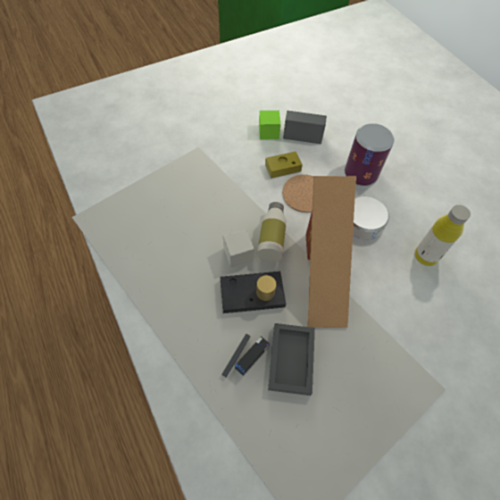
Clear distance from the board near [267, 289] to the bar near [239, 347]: 42 mm
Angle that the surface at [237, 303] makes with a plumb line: 90 degrees
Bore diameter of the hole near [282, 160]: 20 mm
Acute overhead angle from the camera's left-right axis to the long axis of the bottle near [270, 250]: 82 degrees
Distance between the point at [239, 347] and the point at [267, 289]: 106 mm
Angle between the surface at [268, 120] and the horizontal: 2 degrees
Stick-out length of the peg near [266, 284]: 34 mm
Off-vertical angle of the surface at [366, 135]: 90 degrees
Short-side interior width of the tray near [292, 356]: 50 mm
